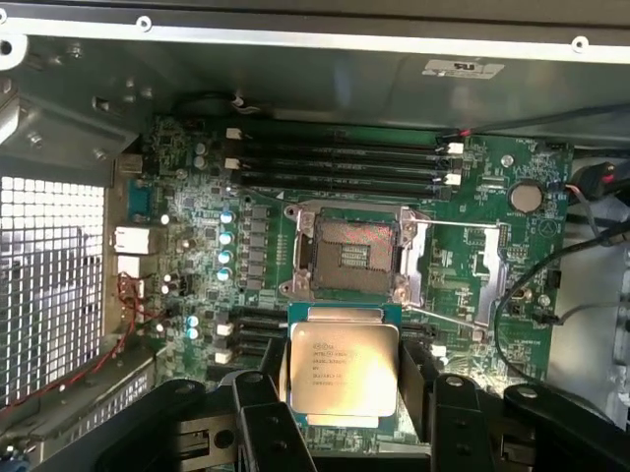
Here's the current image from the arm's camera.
From where the picture was taken, the empty cpu socket at pixel <348, 251> is about 27.5 cm away.
Seen from the camera, the motherboard at pixel <197, 245> lies at a depth of 28.9 cm.
The spot at pixel <553, 132> is at a depth of 25.3 cm.
In this image, the depth of the spot at pixel <61, 88> is roughly 16.6 cm.
